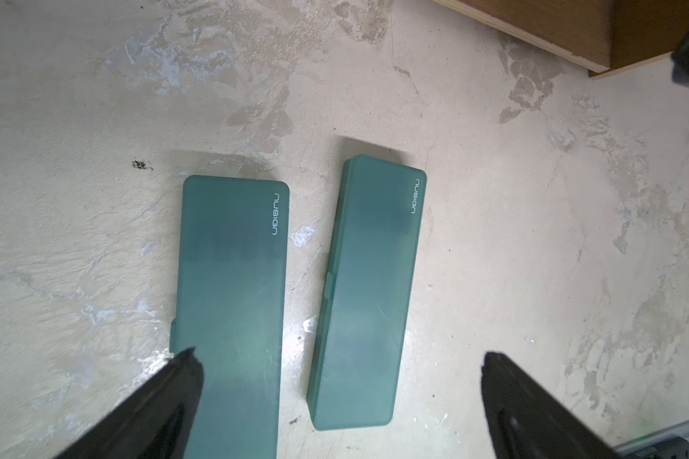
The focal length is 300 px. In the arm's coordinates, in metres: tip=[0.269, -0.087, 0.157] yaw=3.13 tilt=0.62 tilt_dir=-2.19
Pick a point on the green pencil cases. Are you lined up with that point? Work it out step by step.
Green pencil cases: at (233, 286)
Where the gripper would land, going straight down: (280, 283)
Gap right in the picture ≈ -0.030 m
Gap up in the picture ≈ 0.001 m
Picture right, in the arm's axes = (cos(yaw), sin(yaw)) = (cos(3.13), sin(3.13)) = (-1.000, 0.012)
Picture up, in the arm's axes = (-sin(yaw), cos(yaw)) = (-0.012, -1.000)
Move = gap right × picture right + gap up × picture up = -0.030 × (-1.000, 0.012) + 0.001 × (-0.012, -1.000) = (0.030, -0.001) m
Goal = tip + move = (0.269, -0.087) + (0.030, -0.001) = (0.299, -0.088) m
Distance to move = √(0.030² + (-0.001)²) = 0.030 m
Lined up (within 0.02 m)? 0.030 ≥ 0.02, so no
